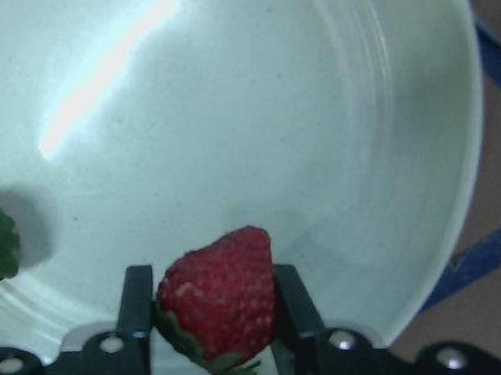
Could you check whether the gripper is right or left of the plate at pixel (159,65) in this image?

right

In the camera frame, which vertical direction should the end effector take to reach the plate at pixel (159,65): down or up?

up

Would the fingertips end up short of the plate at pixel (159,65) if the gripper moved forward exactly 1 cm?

Yes

